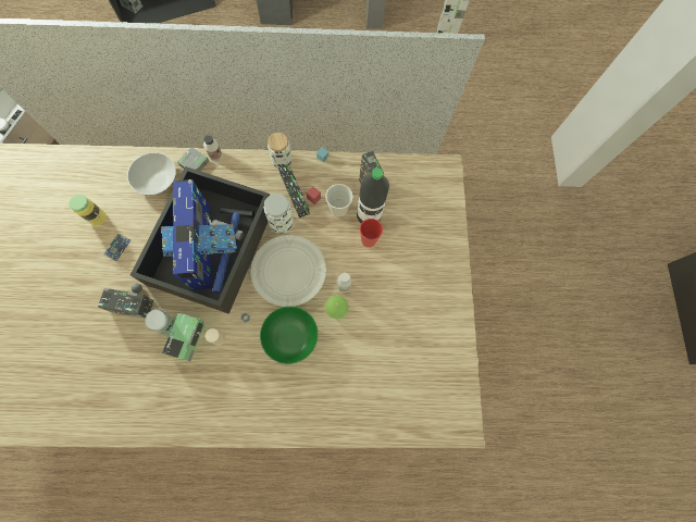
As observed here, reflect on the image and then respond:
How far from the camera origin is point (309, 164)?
1646 millimetres

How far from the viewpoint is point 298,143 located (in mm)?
2065

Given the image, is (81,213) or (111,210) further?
(111,210)

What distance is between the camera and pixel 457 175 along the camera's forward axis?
5.427 ft

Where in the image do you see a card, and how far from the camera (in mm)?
(116,247), 1524 mm

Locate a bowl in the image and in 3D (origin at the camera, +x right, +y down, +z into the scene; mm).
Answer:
(288, 335), at (-192, 241, 1451)

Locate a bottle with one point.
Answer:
[372, 196]

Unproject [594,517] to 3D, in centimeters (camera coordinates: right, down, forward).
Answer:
(103.7, 107.9, 188.5)

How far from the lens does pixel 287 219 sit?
1469 millimetres

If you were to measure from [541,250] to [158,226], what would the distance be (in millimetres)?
1771

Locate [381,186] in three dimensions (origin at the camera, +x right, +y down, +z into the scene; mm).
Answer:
(99, -222, 1334)

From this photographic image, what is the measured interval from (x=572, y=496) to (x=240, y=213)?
70.91 inches

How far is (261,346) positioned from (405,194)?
2.404 feet

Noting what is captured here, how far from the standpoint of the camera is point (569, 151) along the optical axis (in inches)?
88.57

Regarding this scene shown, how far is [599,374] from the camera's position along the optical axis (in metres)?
2.066

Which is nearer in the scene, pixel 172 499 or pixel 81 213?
pixel 81 213

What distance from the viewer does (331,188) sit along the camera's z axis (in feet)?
4.980

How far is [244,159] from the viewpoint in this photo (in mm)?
1644

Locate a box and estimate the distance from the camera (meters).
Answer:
[125, 302], 1.386 meters

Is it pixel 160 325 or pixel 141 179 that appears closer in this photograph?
pixel 160 325

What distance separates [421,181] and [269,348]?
2.636ft
